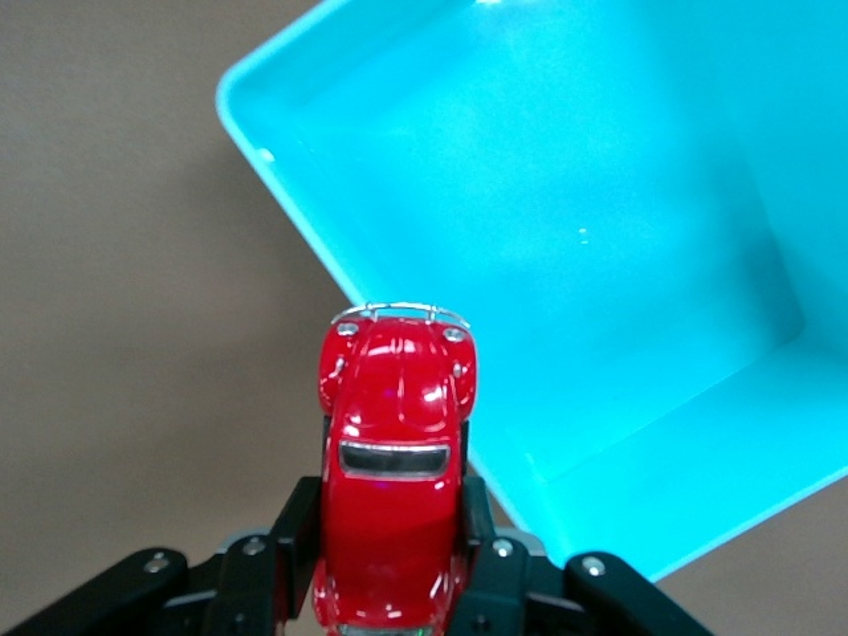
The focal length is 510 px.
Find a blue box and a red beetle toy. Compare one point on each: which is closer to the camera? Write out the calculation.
Blue box: pixel (557, 265), depth: about 32.3 cm
Red beetle toy: pixel (394, 464), depth: about 12.7 cm
Compare the depths: 12.7 < 32.3
Answer: red beetle toy
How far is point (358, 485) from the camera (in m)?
0.127
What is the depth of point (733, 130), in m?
0.308
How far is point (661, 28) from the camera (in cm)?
28.5
